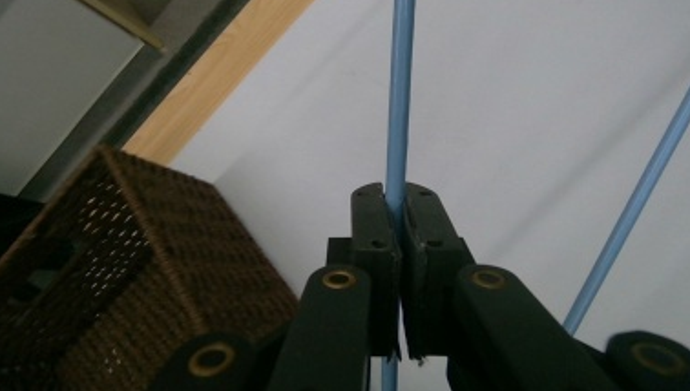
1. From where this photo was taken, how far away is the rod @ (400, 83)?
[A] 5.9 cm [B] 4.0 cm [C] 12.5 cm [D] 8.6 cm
D
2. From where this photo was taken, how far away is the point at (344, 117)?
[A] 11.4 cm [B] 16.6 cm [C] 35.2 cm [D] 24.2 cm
C
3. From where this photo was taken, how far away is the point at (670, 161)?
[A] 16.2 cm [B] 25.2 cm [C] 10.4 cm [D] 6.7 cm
B
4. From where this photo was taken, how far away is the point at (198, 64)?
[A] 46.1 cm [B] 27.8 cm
A
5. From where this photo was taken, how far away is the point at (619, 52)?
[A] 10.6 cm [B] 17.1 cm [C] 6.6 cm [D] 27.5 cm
D
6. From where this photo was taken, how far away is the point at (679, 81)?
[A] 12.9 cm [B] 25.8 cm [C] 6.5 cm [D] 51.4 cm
B
